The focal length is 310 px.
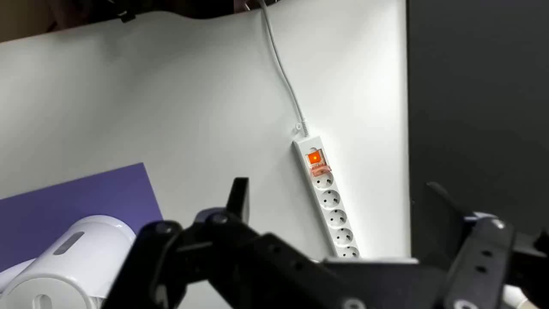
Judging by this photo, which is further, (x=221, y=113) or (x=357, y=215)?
(x=357, y=215)

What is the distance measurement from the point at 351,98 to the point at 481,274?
544mm

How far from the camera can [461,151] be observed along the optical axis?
647mm

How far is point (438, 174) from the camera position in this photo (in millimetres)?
652

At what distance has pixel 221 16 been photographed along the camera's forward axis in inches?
21.17

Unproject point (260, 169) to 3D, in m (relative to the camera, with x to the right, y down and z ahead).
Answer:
(-0.031, 0.025, 0.606)

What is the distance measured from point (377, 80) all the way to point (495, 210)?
39.5cm

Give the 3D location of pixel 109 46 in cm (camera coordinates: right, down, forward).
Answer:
(-27.8, -18.2, 52.3)

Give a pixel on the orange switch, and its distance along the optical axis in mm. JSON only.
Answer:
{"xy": [314, 158], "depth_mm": 581}

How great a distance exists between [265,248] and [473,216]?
9.0 centimetres

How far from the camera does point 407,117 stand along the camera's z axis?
2.049 ft

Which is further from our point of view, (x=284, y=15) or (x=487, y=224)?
(x=284, y=15)

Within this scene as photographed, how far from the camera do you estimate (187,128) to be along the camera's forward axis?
57.0 cm

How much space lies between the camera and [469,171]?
659 mm

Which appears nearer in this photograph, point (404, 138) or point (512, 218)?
point (404, 138)

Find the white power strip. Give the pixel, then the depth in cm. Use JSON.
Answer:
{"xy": [327, 197], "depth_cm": 61.9}

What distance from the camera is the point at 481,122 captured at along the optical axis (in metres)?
0.639

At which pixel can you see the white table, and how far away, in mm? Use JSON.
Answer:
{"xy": [206, 107], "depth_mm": 567}

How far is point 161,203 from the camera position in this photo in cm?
59.2

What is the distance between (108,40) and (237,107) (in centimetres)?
23.7
